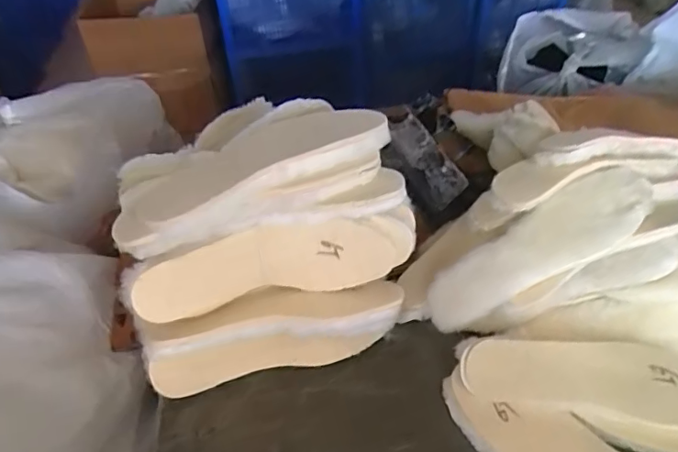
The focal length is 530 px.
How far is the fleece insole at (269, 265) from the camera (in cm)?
56.9
